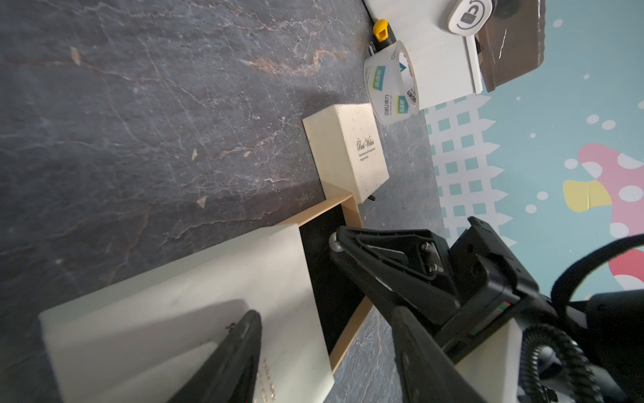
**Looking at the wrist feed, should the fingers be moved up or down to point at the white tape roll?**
Up.

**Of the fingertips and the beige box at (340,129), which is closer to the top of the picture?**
The beige box at (340,129).

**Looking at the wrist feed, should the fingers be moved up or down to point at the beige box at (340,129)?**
Up.

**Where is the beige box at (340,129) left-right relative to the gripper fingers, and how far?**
Right by 0.013 metres.

